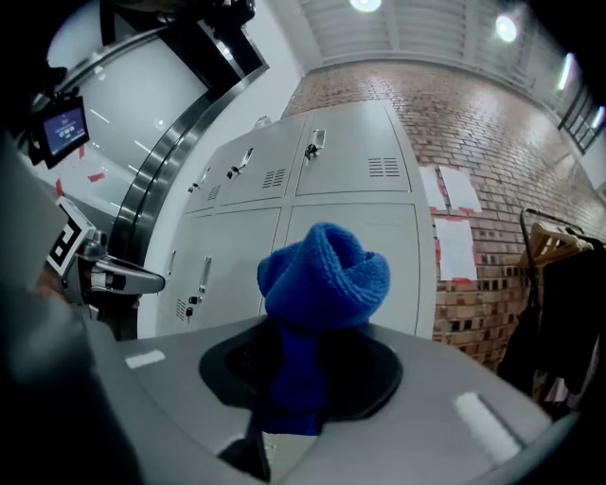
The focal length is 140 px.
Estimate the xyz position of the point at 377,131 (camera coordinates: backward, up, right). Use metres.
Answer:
(-0.332, 0.324, 0.214)

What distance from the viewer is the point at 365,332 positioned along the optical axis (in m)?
0.063

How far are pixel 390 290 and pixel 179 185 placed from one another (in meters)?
0.943

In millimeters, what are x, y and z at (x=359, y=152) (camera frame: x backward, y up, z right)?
(-325, 231, 143)

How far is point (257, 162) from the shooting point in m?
0.466

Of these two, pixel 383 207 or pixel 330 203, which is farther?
pixel 330 203

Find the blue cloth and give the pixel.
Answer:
[322,283]

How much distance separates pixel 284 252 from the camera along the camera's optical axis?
0.284 feet

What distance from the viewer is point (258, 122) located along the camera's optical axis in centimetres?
63.8

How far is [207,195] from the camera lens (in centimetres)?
52.2

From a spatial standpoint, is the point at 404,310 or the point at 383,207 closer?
the point at 404,310

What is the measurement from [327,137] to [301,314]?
48.6cm

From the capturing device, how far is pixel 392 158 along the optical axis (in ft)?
0.941

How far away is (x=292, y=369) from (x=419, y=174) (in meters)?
0.398

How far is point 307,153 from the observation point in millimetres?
337

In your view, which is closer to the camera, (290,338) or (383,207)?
(290,338)

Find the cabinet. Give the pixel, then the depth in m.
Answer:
(350, 219), 0.276 m

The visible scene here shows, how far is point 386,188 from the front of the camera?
0.885ft

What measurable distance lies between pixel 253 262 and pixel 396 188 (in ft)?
1.177
